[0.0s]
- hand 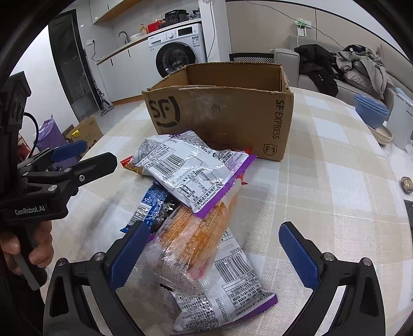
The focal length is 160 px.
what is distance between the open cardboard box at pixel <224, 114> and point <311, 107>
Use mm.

327

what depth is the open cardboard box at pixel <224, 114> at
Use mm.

196

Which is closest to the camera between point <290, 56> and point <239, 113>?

point <239, 113>

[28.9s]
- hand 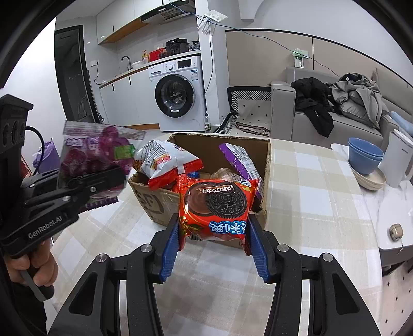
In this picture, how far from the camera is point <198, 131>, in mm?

1927

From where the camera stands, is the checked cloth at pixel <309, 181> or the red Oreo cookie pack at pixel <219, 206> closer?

red Oreo cookie pack

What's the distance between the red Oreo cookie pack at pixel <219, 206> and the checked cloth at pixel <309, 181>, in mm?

357

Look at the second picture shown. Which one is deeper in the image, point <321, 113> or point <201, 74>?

point <201, 74>

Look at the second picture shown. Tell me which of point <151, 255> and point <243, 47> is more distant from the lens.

point <243, 47>

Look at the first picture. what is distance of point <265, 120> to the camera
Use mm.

184

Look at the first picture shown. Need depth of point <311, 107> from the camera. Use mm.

353

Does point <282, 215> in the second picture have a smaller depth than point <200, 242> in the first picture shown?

no

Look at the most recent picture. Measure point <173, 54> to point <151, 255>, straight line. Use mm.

2516

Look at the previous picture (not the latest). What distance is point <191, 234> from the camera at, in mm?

113

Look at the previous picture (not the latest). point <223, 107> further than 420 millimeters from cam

no

